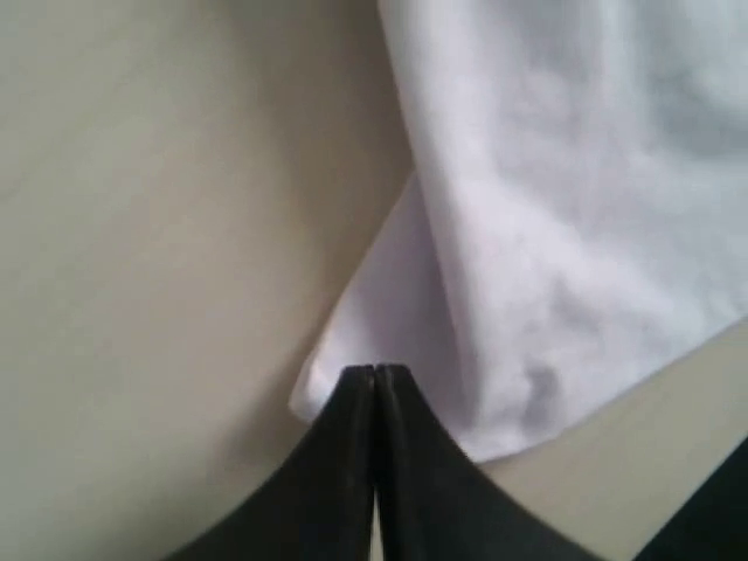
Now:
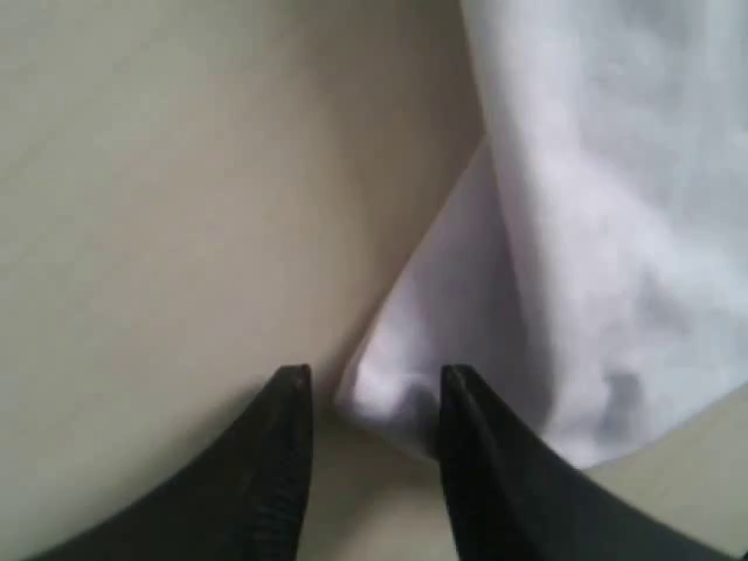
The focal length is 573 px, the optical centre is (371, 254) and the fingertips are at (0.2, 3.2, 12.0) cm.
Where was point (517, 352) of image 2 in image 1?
[450, 353]
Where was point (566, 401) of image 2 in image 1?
[491, 395]
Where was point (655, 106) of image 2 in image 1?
[562, 133]
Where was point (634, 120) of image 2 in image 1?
[544, 146]
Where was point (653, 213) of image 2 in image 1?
[565, 227]
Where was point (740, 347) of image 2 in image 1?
[646, 342]
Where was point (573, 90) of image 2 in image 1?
[488, 121]
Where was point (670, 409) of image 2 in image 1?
[585, 399]
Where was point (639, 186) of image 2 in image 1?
[551, 204]
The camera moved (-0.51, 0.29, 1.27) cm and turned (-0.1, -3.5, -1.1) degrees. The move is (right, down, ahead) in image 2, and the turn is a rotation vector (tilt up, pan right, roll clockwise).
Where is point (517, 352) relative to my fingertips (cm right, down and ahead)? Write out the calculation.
In image 1: (450, 353)
Lens distortion: small
Without the rotation = (450, 353) rotated by (0.1, 3.5, 1.1) degrees = (484, 355)
Shift in x = 484 - 517 = -33 px
Pixels from centre = 484 - 371 = 113 px
Depth = (focal length * move right - pixels from centre * move ahead) / shift = (573 * (-0.51) - 113 * 1.27) / (-33) = (-292.23 - 143.51) / (-33) = -435.74 / (-33) = 13.2 cm
Right of the camera = (x - centre x) * depth / focal length = (517 - 371) * 13.2 / 573 = 3.4 cm
Down from the camera = (y - centre y) * depth / focal length = (352 - 254) * 13.2 / 573 = 2.3 cm
From the fingertips = (right, down, depth) - fingertips = (3.4, 2.3, 13.2) - (0.2, 3.2, 12.0) = (3.2, -0.9, 1.2) cm
If I closed now, would that point be between the fingertips? maybe
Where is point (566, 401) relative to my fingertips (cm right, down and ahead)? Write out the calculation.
In image 1: (491, 395)
Lens distortion: small
Without the rotation = (491, 395) rotated by (0.1, 3.5, 1.1) degrees = (525, 399)
Shift in x = 525 - 566 = -41 px
Pixels from centre = 525 - 371 = 154 px
Depth = (focal length * move right - pixels from centre * move ahead) / shift = (573 * (-0.51) - 154 * 1.27) / (-41) = (-292.23 - 195.58) / (-41) = -487.81 / (-41) = 11.9 cm
Right of the camera = (x - centre x) * depth / focal length = (566 - 371) * 11.9 / 573 = 4.0 cm
Down from the camera = (y - centre y) * depth / focal length = (401 - 254) * 11.9 / 573 = 3.1 cm
From the fingertips = (right, down, depth) - fingertips = (4.0, 3.1, 11.9) - (0.2, 3.2, 12.0) = (3.8, -0.1, -0.1) cm
If I closed now, would that point be between the fingertips? maybe
